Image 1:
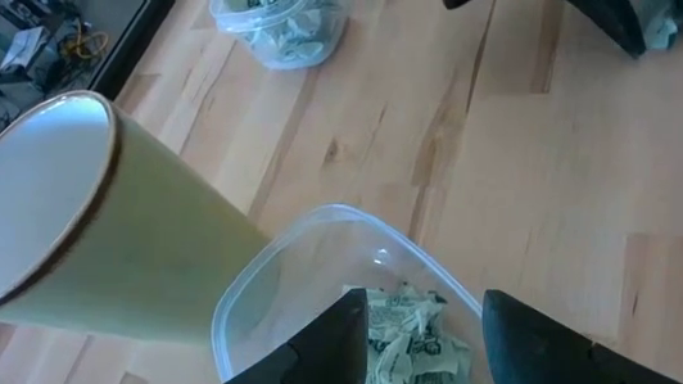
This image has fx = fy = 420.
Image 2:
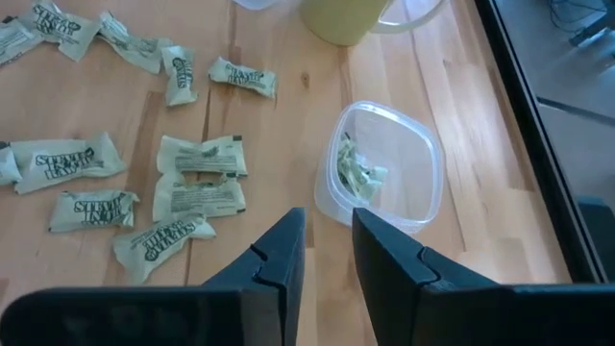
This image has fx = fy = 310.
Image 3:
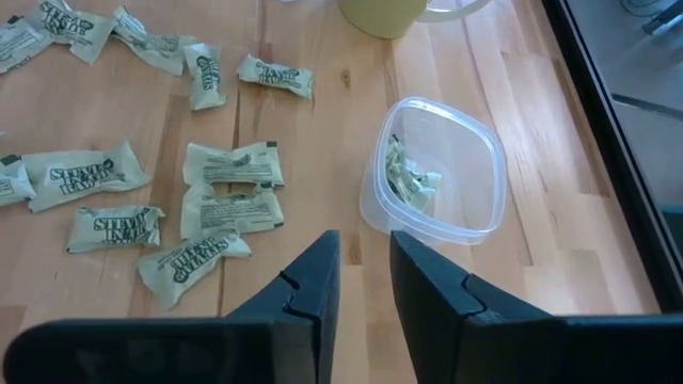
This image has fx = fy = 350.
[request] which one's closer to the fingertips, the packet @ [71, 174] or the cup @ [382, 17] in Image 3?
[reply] The packet
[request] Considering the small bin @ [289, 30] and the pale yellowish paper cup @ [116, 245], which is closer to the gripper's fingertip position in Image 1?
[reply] The pale yellowish paper cup
